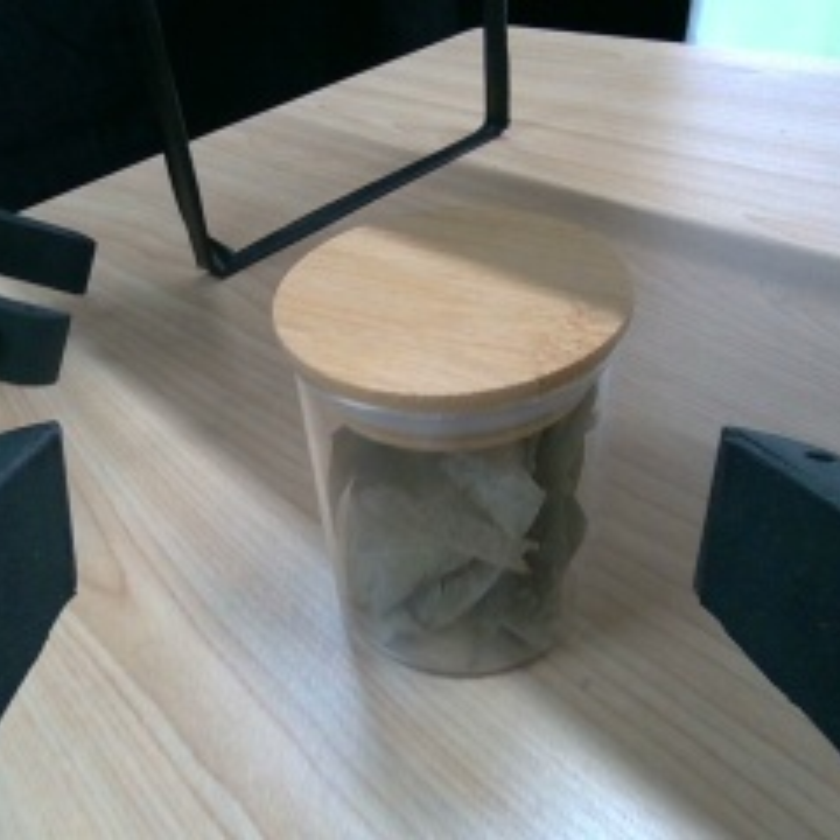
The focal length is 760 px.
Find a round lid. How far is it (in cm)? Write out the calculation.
Position in the image: (449, 309)
Edges: (274, 322), (630, 297)
Size in the image = √((630 − 274)² + (322 − 297)²) = 357 px
Real size ≈ 6.4 cm
Depth = focal length × real size / size in the image = 760 × 6.4 / 357 = 13.6 cm
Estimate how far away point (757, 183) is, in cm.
33.2
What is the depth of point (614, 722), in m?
0.162
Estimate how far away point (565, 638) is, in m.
0.179
